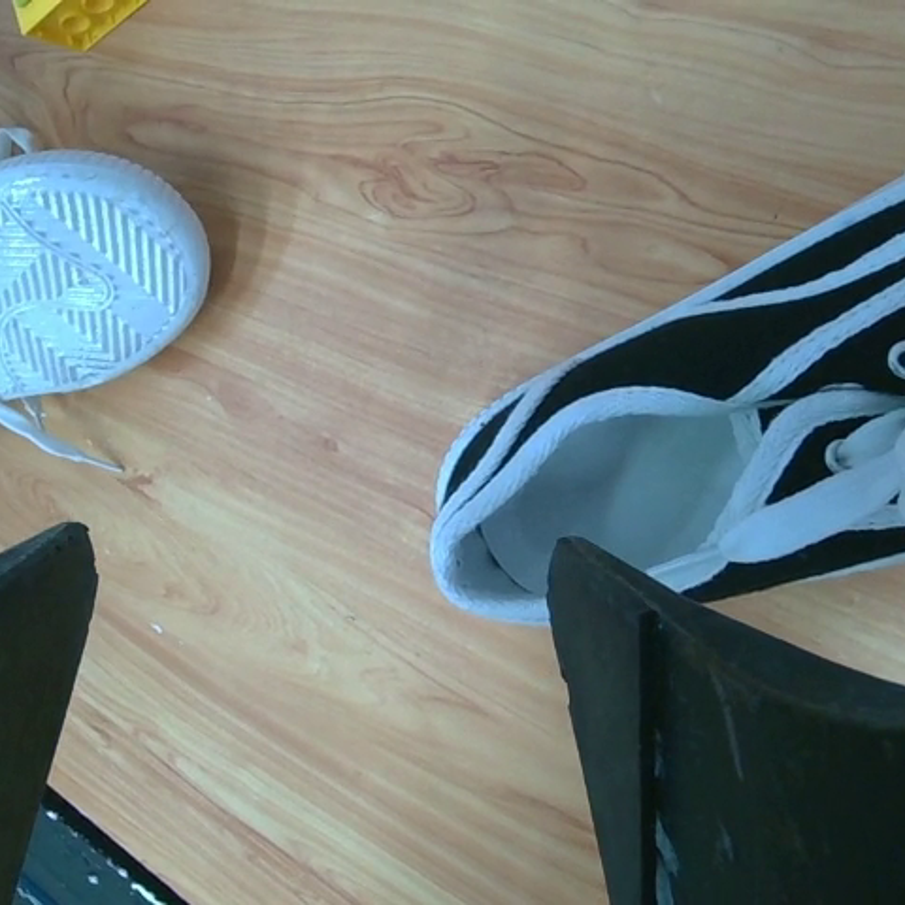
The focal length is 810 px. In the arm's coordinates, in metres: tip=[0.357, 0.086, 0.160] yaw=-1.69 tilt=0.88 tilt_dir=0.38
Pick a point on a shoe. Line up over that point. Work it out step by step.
Shoe: at (32, 287)
Spot straight below the gripper: (462, 486)
Error right in the picture ≈ -0.198 m
Error up in the picture ≈ 0.059 m
Picture right, in the arm's axes = (cos(yaw), sin(yaw)) = (cos(-1.69), sin(-1.69)) = (-0.119, -0.993)
Picture up, in the arm's axes = (-sin(yaw), cos(yaw)) = (0.993, -0.119)
Move = error right * picture right + error up * picture up = -0.198 * (-0.119, -0.993) + 0.059 * (0.993, -0.119) = (0.082, 0.190) m
Goal = tip + move = (0.357, 0.086) + (0.082, 0.190) = (0.439, 0.276) m
Length of the move = sqrt(0.082^2 + 0.190^2) = 0.207 m
Lined up already (within 0.02 m)? 0.207 >= 0.02, so no
